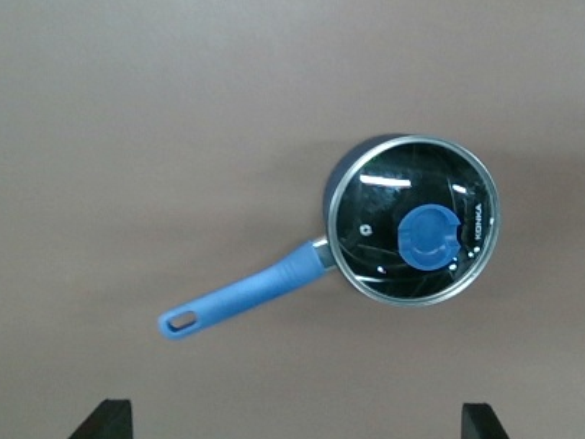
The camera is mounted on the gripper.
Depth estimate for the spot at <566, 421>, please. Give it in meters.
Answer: 0.70m.
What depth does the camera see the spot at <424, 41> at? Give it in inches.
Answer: 23in.
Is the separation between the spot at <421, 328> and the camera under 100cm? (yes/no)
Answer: Yes.
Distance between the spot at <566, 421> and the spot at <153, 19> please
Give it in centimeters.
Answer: 69cm.
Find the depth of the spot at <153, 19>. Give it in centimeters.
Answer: 56cm.
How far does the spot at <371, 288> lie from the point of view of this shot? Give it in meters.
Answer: 0.55m.
